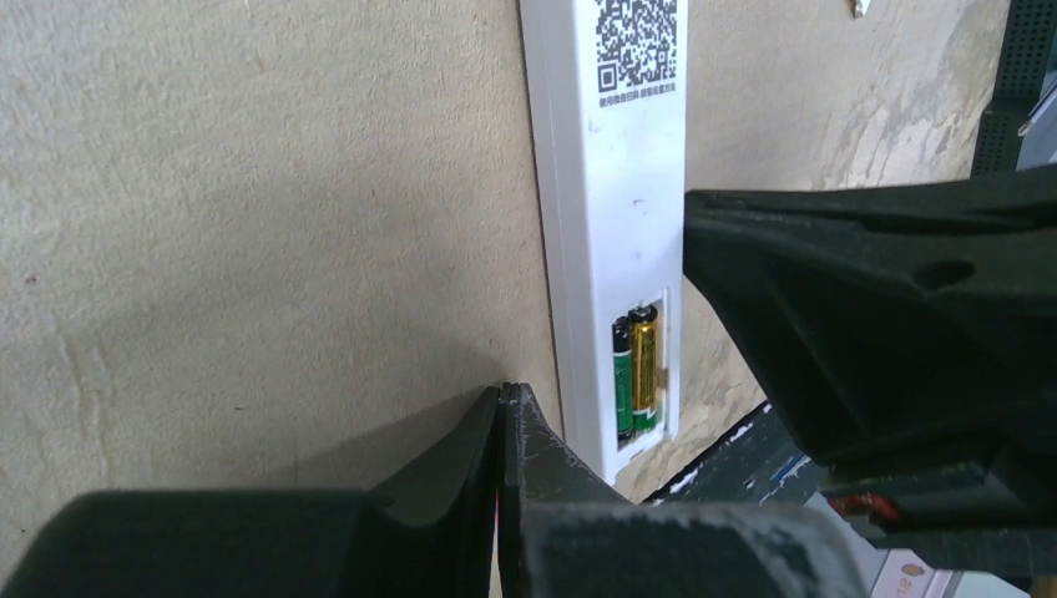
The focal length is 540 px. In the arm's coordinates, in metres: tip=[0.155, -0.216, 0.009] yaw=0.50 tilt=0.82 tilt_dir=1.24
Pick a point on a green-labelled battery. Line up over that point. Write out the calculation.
Green-labelled battery: pixel (622, 333)
Where the gripper would land: (499, 386)
Gap right in the picture ≈ 0.026 m
Gap up in the picture ≈ 0.017 m
Picture right, in the arm's axes = (cos(yaw), sin(yaw)) = (cos(0.50), sin(0.50)) = (0.878, 0.479)
Picture up, in the arm's axes = (-sin(yaw), cos(yaw)) = (-0.479, 0.878)
Move = gap right × picture right + gap up × picture up = 0.026 × (0.878, 0.479) + 0.017 × (-0.479, 0.878) = (0.015, 0.027) m
Goal = tip + move = (0.155, -0.216) + (0.015, 0.027) = (0.170, -0.189) m
Length of the move = √(0.015² + 0.027²) = 0.031 m
Lined up before moving (within 0.02 m)? 0.031 ≥ 0.02, so no
